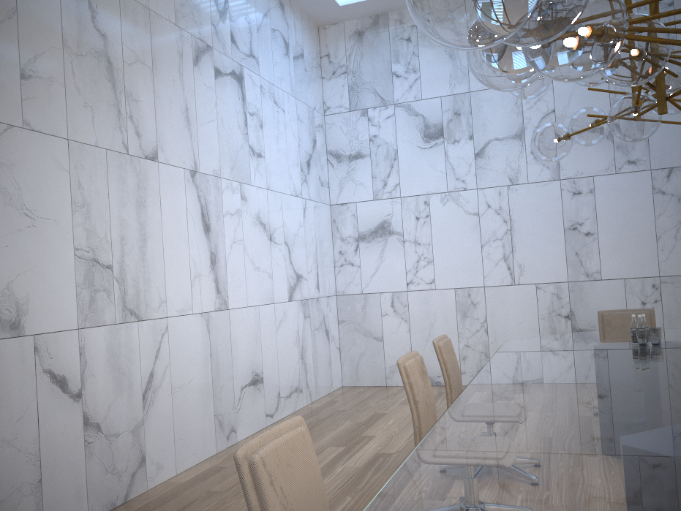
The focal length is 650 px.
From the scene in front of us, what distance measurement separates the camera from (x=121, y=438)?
178 inches

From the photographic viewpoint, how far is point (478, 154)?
327 inches

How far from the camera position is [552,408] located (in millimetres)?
2847

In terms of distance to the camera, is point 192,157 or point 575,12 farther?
point 192,157

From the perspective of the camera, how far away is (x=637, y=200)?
769 centimetres

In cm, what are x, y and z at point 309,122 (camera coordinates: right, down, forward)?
(-40, -173, 846)

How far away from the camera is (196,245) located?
5.63 meters

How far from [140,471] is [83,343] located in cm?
111

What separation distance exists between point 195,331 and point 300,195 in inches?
115

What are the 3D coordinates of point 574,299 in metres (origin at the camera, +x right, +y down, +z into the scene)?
(2.83, 0.53, 7.90)

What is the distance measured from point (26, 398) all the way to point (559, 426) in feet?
9.71

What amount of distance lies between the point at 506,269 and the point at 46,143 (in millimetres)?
5760

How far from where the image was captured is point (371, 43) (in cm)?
880

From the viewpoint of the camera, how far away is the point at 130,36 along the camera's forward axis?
16.3ft

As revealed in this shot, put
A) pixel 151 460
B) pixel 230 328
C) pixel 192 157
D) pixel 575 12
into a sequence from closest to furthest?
pixel 575 12 → pixel 151 460 → pixel 192 157 → pixel 230 328

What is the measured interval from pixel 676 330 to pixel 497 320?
2732mm

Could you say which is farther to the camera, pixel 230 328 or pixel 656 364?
pixel 230 328

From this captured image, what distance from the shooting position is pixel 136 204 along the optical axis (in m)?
4.88

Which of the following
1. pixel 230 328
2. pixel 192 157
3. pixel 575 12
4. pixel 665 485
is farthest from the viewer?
pixel 230 328

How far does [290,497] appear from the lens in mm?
1966

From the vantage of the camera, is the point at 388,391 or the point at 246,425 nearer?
the point at 246,425

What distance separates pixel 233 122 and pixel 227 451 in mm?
3159

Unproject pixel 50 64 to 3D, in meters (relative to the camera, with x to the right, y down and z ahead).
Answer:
(-1.87, -1.23, 4.15)
